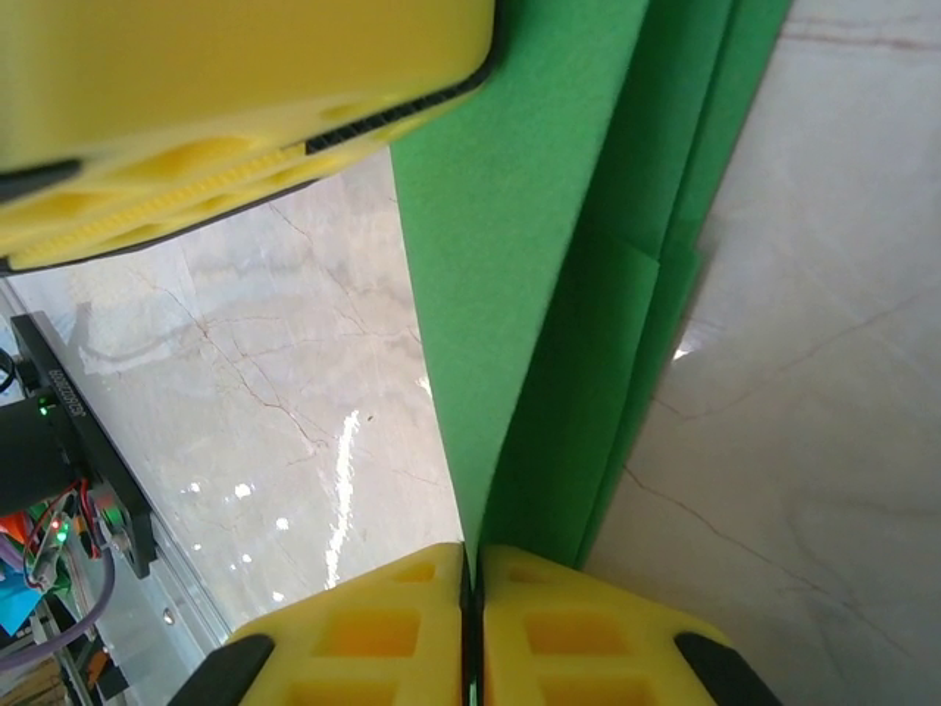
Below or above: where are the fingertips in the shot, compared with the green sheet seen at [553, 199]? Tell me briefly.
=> The fingertips appear below the green sheet seen at [553, 199] in the shot.
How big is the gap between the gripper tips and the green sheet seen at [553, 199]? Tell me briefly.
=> 6.0 centimetres.
